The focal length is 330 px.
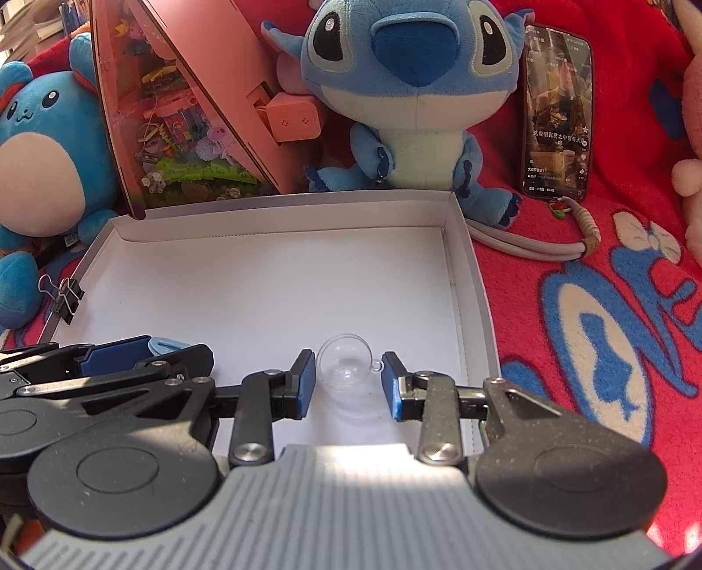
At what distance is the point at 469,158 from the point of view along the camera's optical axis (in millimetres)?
209

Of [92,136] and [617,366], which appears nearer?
[617,366]

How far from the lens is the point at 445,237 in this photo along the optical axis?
225 mm

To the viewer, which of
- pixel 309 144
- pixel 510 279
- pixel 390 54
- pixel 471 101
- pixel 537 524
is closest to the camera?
pixel 537 524

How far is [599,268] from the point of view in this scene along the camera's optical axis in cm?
19.9

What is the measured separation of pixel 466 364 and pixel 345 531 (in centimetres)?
14.4

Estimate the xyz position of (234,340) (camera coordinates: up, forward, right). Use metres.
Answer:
(-0.038, 0.191, -0.069)

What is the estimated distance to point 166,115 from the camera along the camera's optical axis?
0.211 meters

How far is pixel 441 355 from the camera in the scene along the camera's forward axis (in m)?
0.173

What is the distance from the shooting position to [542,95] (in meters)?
0.213

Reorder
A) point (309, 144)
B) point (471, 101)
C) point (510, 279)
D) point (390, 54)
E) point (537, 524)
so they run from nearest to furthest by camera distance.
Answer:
point (537, 524), point (390, 54), point (471, 101), point (510, 279), point (309, 144)

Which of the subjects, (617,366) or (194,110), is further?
(194,110)

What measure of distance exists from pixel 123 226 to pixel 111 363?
0.540 feet

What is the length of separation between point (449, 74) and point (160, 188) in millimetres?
250

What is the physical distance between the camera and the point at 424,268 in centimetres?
21.1

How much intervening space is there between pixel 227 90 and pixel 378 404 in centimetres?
22.5

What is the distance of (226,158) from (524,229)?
0.239m

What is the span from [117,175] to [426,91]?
291 mm

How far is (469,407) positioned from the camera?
3.33 inches

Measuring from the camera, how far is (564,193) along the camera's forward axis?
9.91 inches

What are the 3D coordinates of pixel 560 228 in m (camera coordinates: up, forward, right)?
(0.042, 0.226, 0.176)

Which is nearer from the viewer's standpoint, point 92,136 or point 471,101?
point 471,101

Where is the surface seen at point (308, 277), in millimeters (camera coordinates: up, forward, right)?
(1, 216, -26)
